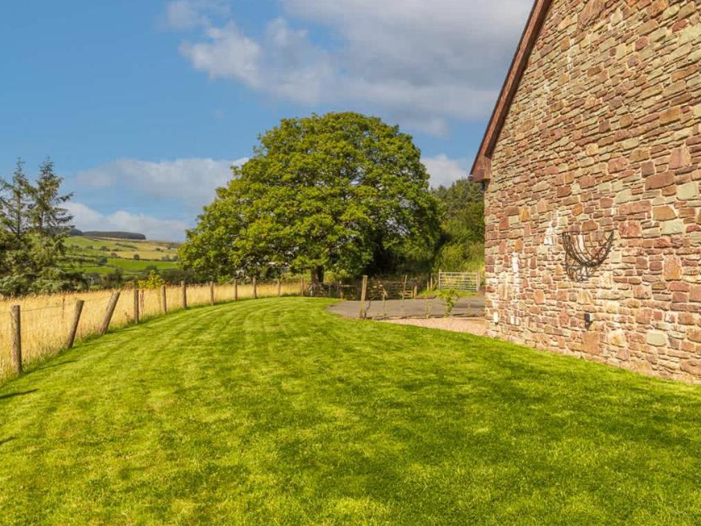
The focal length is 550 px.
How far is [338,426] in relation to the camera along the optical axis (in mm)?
6310

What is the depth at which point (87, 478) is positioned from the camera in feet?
17.9

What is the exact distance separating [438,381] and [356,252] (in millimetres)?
25815

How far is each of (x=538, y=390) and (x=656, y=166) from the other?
4.07 metres

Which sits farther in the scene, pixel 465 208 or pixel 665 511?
pixel 465 208

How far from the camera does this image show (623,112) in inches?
346

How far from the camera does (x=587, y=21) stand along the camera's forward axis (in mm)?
9981

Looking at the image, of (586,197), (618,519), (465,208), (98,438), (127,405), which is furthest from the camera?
(465,208)

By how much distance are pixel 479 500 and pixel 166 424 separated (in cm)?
418

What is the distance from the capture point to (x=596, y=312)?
955 centimetres

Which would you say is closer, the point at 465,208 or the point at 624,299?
the point at 624,299

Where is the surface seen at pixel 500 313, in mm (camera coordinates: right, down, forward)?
(3752, 1243, 13033)

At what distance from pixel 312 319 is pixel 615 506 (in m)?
15.1

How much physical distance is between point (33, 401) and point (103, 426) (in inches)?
82.2

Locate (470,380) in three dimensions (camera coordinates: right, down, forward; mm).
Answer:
(1889, 1800, 8227)

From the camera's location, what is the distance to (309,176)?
35.2 metres

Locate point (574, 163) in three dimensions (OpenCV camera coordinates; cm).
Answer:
(447, -198, 1022)

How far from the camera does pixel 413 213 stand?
35.9 m

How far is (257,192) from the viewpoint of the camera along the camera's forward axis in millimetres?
35616

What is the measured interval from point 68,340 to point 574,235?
1168 centimetres

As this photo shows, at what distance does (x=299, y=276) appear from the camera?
38.4 metres

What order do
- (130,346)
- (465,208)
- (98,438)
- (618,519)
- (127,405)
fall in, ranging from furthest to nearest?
(465,208)
(130,346)
(127,405)
(98,438)
(618,519)

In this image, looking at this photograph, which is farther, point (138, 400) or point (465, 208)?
point (465, 208)
